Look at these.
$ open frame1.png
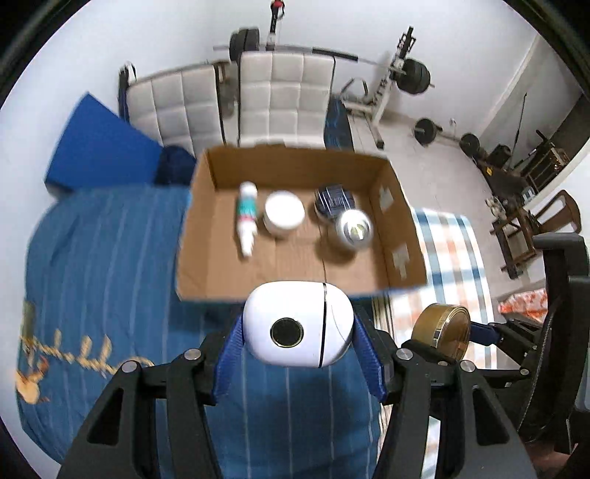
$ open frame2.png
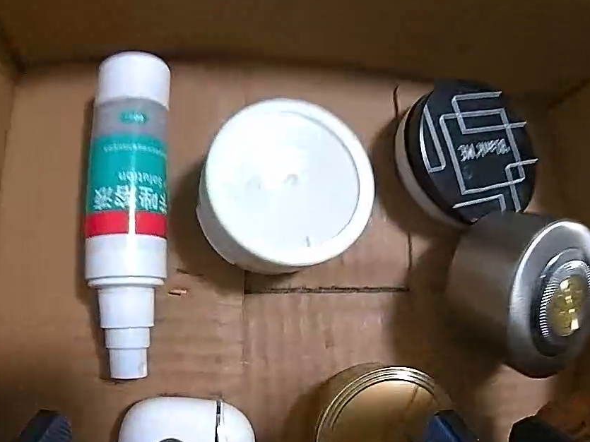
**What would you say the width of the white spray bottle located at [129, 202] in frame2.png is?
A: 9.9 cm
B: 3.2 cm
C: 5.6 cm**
B

